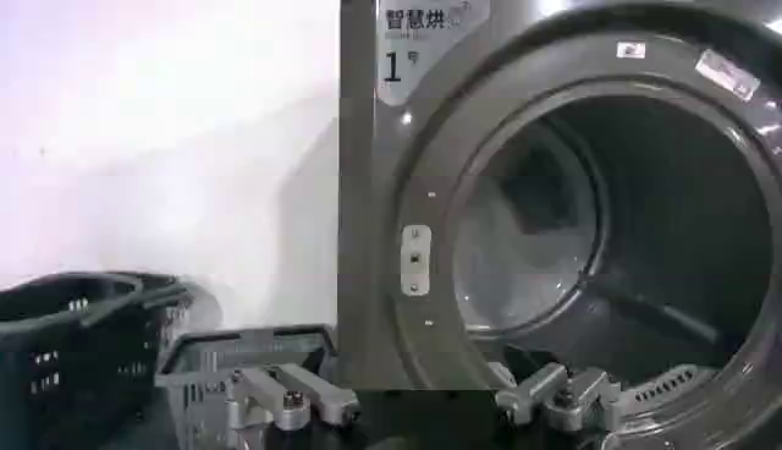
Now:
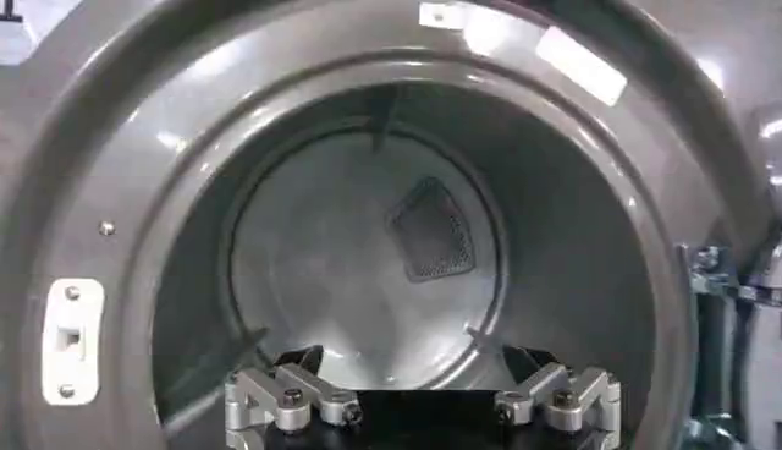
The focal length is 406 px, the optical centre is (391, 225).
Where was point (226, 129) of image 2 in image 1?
[497, 132]
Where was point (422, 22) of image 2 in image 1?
[618, 55]
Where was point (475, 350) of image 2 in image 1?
[579, 290]
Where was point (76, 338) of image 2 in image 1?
[415, 259]
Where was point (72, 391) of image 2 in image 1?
[416, 288]
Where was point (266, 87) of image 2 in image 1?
[522, 105]
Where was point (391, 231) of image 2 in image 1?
[504, 191]
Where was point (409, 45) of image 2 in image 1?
[611, 72]
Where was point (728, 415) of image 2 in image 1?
out of view
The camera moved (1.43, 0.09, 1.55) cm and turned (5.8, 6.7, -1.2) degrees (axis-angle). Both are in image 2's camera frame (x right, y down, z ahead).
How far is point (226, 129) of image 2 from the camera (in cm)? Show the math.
In image 1: (497, 132)
Lens distortion: small
With the camera's turn undone = (497, 132) rotated by (-5.8, -6.7, 1.2) degrees = (448, 178)
Disparity in x = 448 - 226 = 222 px
Pixels from centre = 448 - 391 = 57 px
Depth = (focal length * move right - pixels from centre * move ahead) / disparity = (406 * 1.43 - 57 * 1.55) / 222 = (580.58 - 88.35) / 222 = 492.23 / 222 = 2.2 cm
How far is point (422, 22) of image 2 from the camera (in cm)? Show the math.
In image 1: (618, 55)
Lens distortion: small
With the camera's turn undone = (618, 55) rotated by (-5.8, -6.7, 1.2) degrees = (556, 113)
Disparity in x = 556 - 422 = 134 px
Pixels from centre = 556 - 391 = 165 px
Depth = (focal length * move right - pixels from centre * move ahead) / disparity = (406 * 1.43 - 165 * 1.55) / 134 = (580.58 - 255.75) / 134 = 324.83 / 134 = 2.4 cm
